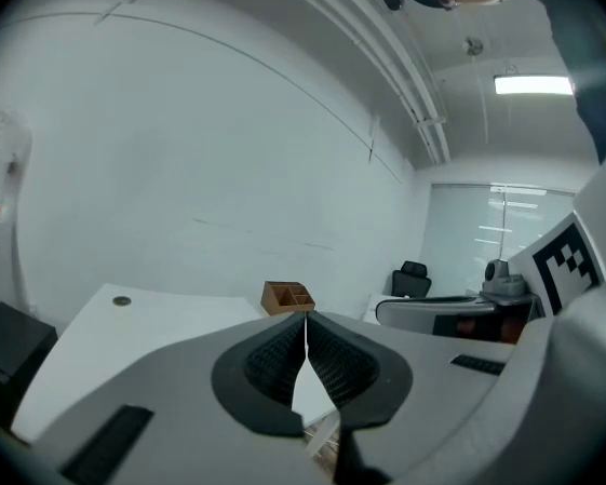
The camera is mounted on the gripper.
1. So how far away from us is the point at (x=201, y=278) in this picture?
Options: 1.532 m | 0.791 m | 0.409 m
0.791 m
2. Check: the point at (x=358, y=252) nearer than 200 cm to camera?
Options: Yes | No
Yes
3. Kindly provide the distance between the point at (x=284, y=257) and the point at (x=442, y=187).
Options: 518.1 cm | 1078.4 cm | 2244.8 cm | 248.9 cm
248.9 cm
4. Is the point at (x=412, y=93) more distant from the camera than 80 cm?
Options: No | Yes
Yes
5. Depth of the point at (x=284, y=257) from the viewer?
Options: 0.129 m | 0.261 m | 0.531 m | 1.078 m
1.078 m
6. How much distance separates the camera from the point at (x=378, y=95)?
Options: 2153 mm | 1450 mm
1450 mm
